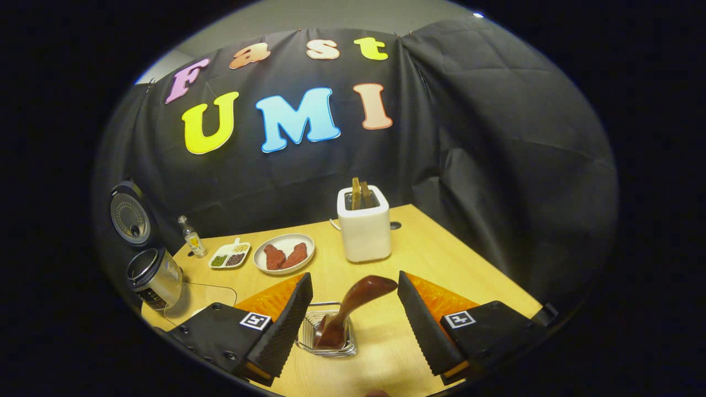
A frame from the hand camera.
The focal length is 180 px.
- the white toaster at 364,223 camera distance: 38.9 centimeters
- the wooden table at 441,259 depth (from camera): 38.8 centimeters
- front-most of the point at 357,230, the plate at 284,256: The point at 357,230
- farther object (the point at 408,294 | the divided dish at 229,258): The divided dish at 229,258
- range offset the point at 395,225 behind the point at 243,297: 28.1 centimeters
